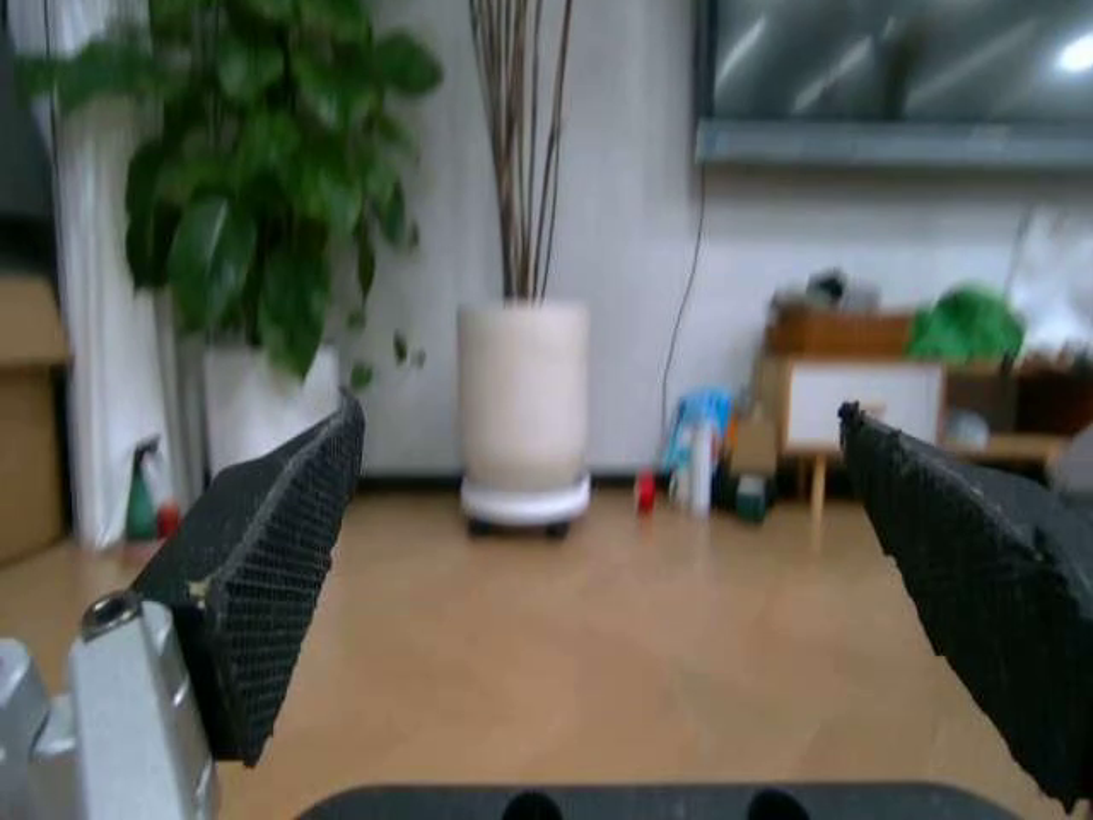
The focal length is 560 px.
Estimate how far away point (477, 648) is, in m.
1.07
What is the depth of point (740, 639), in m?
1.10
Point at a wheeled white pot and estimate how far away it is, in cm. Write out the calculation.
Pixel: (521, 351)
Endpoints: (461, 418), (586, 418)
Size in the image = 586 - 461 = 125 px
True size ~ 36.5 cm
Distance from the camera = focal length * true size / size in the image = 560 * 36.5 / 125 = 163.5 cm
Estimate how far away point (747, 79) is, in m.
1.89
